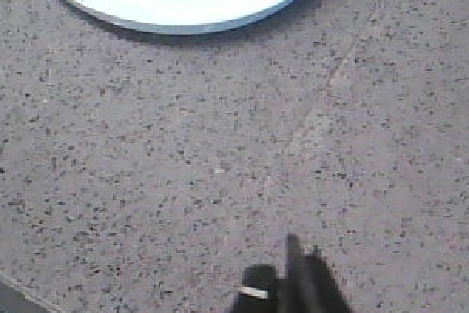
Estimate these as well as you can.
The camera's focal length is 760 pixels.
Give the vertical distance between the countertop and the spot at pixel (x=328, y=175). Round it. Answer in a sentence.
Its height is 0.00 meters.

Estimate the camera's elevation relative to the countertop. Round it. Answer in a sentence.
The camera is at 0.30 meters.

